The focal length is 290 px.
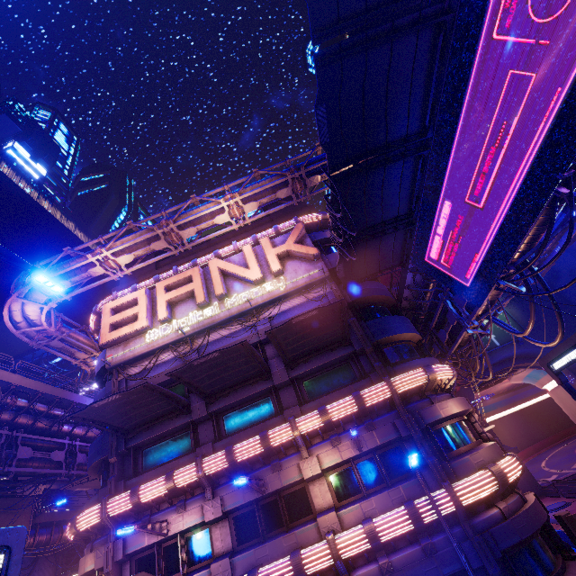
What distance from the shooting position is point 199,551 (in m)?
13.5

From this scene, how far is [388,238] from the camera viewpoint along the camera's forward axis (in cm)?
1612

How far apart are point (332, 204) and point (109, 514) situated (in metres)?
18.1

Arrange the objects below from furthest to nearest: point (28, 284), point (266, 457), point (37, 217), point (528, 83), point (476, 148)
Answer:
point (37, 217)
point (28, 284)
point (266, 457)
point (476, 148)
point (528, 83)

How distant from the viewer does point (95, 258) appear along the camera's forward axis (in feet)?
66.4

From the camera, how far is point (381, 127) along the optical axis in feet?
36.0

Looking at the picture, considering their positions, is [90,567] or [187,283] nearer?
[90,567]

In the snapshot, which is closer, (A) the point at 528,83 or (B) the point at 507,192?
(A) the point at 528,83

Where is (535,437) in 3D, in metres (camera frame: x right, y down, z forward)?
(51.79, 31.30, 60.16)

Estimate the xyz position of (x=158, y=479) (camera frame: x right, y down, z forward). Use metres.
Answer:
(-6.38, 9.45, 14.23)

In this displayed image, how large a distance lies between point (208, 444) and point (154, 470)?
318cm

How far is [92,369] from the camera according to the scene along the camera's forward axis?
1192 inches

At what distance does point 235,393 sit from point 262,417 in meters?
2.01

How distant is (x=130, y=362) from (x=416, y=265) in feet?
61.9

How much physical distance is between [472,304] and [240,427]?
14.8 metres

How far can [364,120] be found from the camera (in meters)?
10.5

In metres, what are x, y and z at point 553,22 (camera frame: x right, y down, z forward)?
(6.30, -6.30, 6.82)

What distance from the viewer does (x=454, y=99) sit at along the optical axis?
31.7ft

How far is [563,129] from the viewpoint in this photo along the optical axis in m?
7.88

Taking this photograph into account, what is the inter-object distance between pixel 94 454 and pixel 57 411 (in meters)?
9.13

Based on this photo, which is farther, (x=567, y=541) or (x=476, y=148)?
(x=567, y=541)

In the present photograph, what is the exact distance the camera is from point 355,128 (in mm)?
10664

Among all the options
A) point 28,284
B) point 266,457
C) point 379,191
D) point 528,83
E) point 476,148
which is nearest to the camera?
point 528,83
